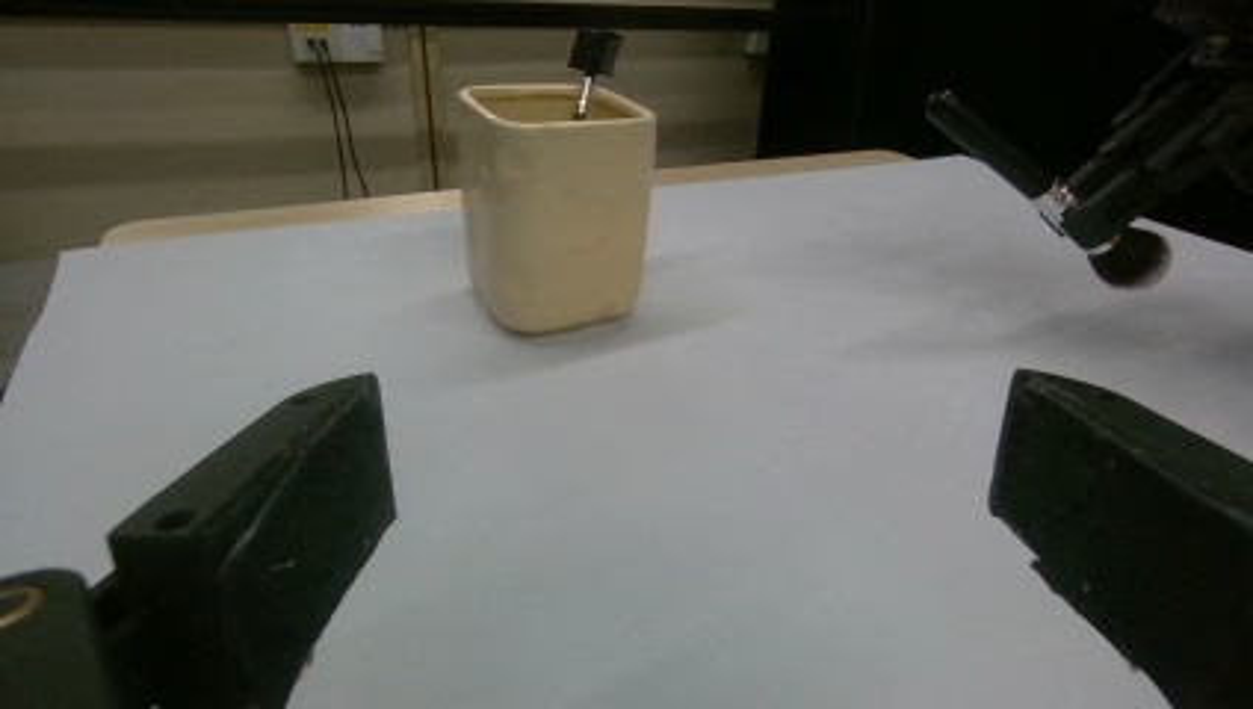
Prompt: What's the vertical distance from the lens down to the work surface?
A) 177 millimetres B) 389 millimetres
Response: A) 177 millimetres

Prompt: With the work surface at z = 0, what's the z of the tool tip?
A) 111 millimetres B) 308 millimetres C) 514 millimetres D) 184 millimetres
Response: A) 111 millimetres

